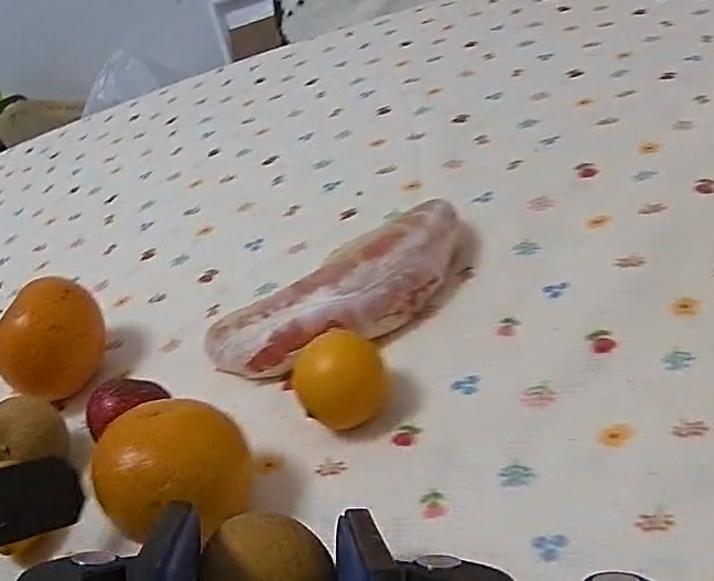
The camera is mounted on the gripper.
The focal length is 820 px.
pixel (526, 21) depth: 40 centimeters
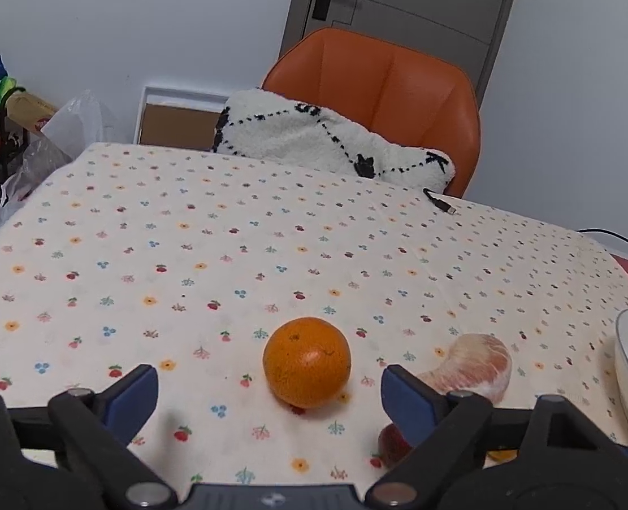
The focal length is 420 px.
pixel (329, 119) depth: 78 centimeters
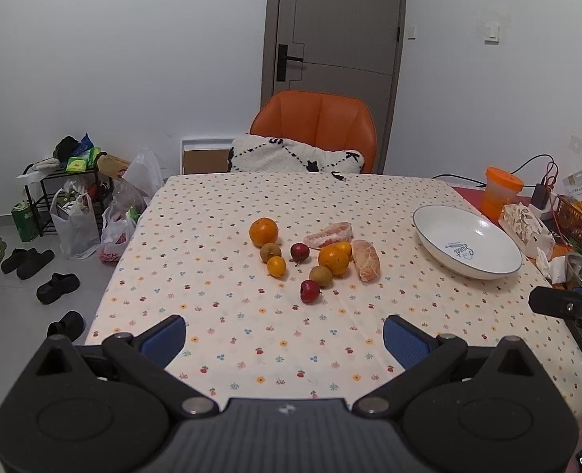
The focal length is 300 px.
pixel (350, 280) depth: 37 centimeters
